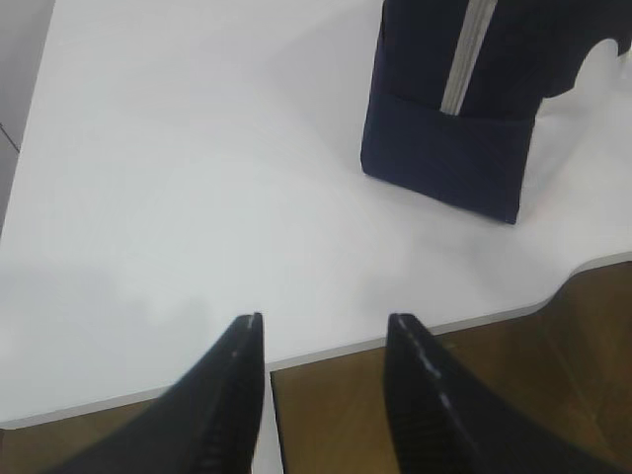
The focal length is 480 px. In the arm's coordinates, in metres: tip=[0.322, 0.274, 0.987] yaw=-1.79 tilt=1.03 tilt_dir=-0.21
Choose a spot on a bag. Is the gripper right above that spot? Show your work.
Bag: at (454, 148)
Spot straight below the gripper: below the image
Error right in the image ≈ 0.099 m
Error up in the image ≈ 0.229 m
Image right, in the arm's axes = (cos(yaw), sin(yaw)) = (cos(-1.79), sin(-1.79)) = (-0.217, -0.976)
Image up, in the arm's axes = (-sin(yaw), cos(yaw)) = (0.976, -0.217)
Move = error right * image right + error up * image up = 0.099 * (-0.217, -0.976) + 0.229 * (0.976, -0.217) = (0.202, -0.146) m
Target = tip + move = (0.322, 0.274) + (0.202, -0.146) = (0.524, 0.128) m
Length of the move = sqrt(0.202^2 + (-0.146)^2) = 0.249 m
Lined up (within 0.02 m)? 0.249 >= 0.02, so no
